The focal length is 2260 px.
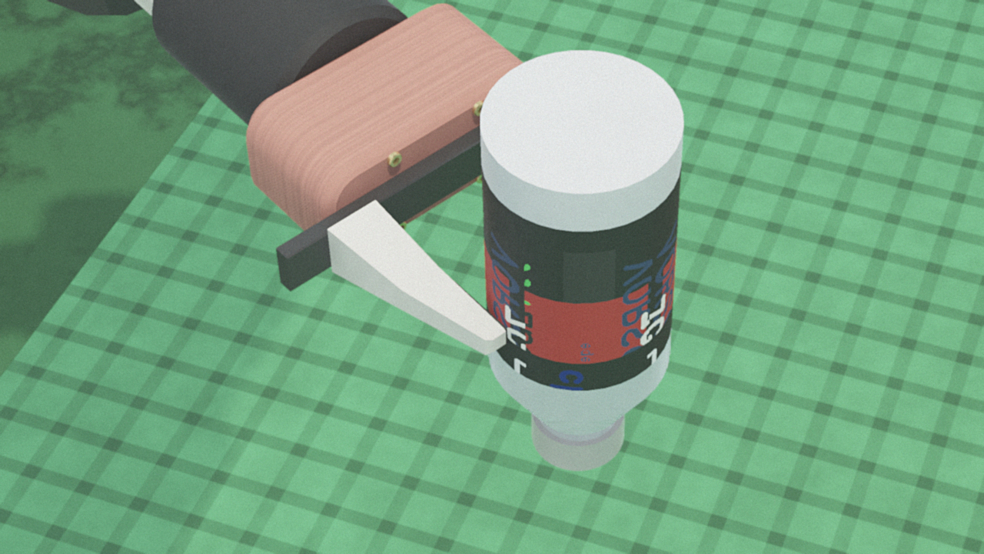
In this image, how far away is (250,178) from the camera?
241.0cm

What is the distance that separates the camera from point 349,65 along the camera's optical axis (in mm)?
719

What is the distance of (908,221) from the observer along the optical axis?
7.753 ft

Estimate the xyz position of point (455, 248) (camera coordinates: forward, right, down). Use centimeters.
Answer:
(233.6, -3.8, -3.0)

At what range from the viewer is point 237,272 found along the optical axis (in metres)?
2.311

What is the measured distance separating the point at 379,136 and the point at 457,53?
0.143 feet

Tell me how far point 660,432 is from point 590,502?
0.110 metres

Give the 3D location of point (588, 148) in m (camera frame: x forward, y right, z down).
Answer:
(0.621, 0.026, -0.035)

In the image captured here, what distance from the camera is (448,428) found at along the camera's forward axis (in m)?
2.162

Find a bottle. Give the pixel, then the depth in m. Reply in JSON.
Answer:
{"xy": [580, 243], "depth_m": 0.624}

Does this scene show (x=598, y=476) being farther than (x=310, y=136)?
Yes

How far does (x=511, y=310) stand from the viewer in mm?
659

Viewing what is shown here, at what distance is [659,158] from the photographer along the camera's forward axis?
0.617 metres

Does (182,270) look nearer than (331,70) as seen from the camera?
No

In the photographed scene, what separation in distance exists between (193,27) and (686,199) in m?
1.671

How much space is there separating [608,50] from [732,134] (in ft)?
0.631

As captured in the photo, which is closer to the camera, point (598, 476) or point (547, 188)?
point (547, 188)

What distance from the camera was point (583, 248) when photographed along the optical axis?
62.6 centimetres
